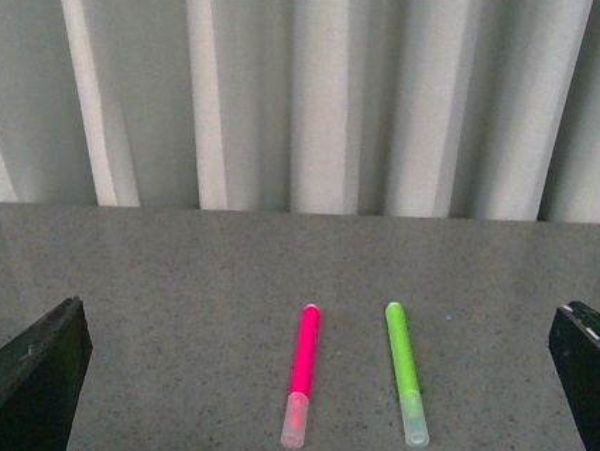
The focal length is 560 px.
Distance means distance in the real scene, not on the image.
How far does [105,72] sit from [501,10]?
0.407 m

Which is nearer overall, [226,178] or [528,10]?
[528,10]

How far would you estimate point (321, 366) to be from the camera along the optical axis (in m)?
0.452

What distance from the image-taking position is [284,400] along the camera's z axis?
0.425m

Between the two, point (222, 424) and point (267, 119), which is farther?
point (267, 119)

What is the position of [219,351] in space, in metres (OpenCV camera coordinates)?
(-0.066, 0.103, 0.464)

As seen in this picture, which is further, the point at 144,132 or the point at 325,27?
the point at 144,132

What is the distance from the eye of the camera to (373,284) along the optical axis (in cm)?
54.4

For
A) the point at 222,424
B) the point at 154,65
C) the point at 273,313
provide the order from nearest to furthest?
the point at 222,424 < the point at 273,313 < the point at 154,65

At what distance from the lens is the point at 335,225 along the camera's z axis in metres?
0.634

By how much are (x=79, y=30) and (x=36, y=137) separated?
16.5 centimetres

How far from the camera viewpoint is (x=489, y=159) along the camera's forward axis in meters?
0.644

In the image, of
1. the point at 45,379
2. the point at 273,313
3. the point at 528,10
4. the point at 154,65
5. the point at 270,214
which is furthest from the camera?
the point at 270,214

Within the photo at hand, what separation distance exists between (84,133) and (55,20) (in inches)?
5.54

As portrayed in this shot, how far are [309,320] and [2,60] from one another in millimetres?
414

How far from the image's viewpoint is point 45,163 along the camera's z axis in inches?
25.74

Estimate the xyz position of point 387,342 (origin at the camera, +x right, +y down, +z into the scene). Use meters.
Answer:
(0.072, 0.096, 0.477)

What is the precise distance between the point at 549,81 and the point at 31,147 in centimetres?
56.3

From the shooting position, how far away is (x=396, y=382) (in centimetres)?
44.2

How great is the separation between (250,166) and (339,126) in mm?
117

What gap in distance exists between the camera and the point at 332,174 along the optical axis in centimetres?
63.5

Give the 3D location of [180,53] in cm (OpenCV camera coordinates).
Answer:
(-13.0, -18.7, 59.2)

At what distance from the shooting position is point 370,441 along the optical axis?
1.304ft
